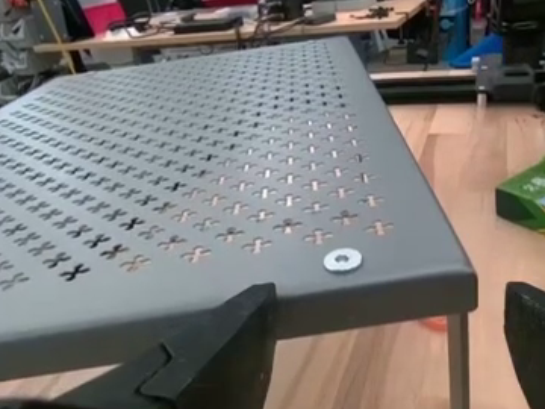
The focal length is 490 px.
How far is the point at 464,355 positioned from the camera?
0.12 m

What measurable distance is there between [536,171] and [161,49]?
2.13 meters

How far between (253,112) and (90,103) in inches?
4.92

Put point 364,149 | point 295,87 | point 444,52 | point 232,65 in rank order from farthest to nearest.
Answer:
point 444,52
point 232,65
point 295,87
point 364,149

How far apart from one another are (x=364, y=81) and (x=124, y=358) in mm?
188

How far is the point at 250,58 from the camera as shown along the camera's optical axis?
0.36m

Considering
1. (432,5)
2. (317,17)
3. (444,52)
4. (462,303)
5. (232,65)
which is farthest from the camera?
(444,52)

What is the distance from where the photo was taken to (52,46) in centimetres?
237.5

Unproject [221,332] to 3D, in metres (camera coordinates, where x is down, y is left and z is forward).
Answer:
(0.021, 0.008, 0.081)

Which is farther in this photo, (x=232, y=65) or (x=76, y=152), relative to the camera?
(x=232, y=65)

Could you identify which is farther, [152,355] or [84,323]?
[84,323]

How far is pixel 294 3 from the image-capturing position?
7.101 ft

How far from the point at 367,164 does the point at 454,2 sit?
9.711 ft

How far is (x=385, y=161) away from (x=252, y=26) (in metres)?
2.10

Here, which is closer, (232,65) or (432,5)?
(232,65)

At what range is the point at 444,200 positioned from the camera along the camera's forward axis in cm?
43.7

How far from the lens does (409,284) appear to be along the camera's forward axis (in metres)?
0.10

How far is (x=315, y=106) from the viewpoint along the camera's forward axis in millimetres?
229

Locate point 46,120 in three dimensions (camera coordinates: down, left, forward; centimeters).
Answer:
(-4.6, 12.3, 29.4)

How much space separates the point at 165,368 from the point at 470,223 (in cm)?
37.2

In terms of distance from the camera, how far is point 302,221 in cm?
13.6

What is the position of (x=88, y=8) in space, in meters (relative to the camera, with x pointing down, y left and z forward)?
(-0.895, 0.825, 2.417)

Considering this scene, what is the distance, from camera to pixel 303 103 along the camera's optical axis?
0.24 meters
